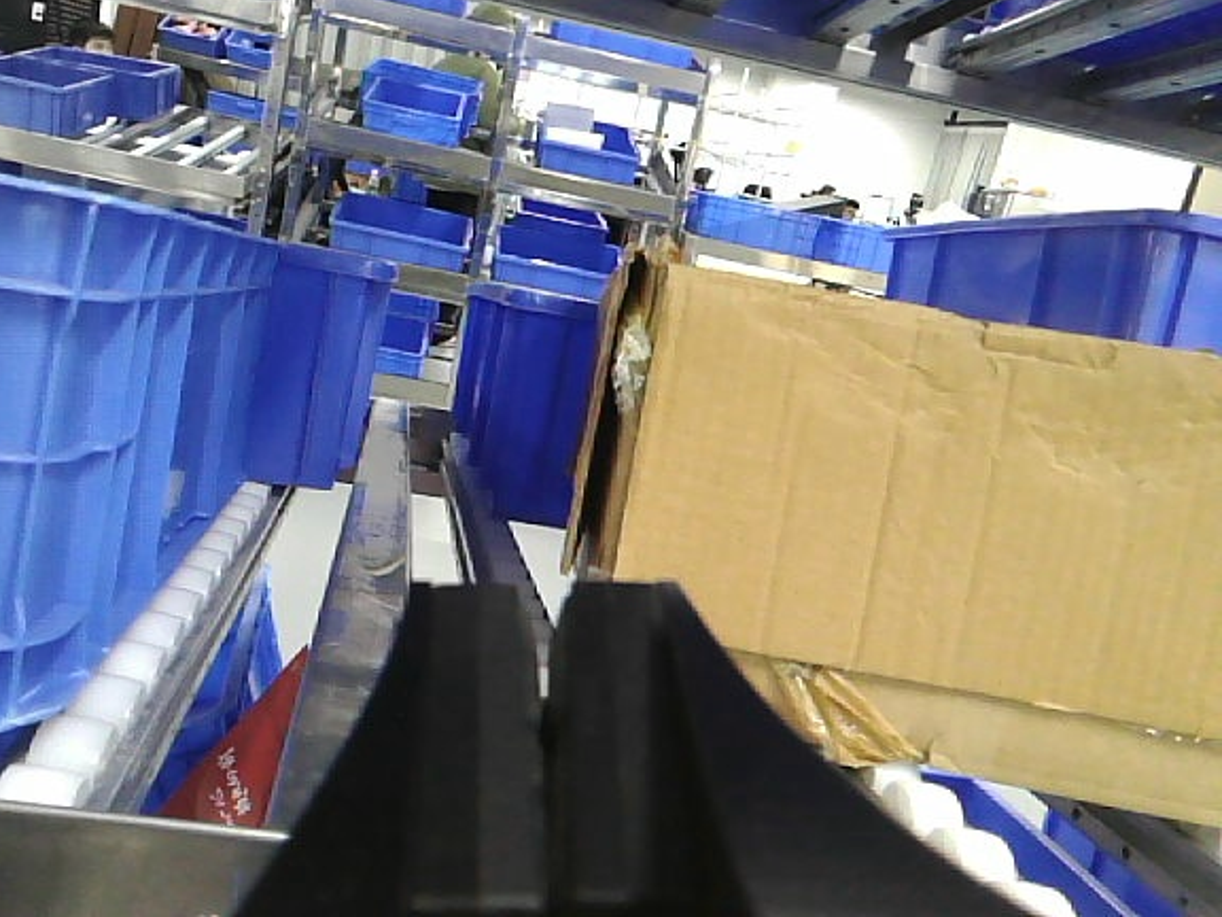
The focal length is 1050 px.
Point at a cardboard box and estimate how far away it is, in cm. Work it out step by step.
Pixel: (926, 514)
Opposite edges: (885, 730), (955, 318)
Span in pixels = √((955 − 885)² + (730 − 318)²) = 418 px
True span ≈ 17.3 cm
Depth = focal length × true span ÷ span in pixels = 1050 × 17.3 ÷ 418 = 43.5 cm
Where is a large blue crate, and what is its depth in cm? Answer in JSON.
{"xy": [58, 451], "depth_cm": 31.0}
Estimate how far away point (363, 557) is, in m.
0.51
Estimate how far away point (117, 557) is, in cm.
36.4
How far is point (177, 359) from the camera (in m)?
0.41
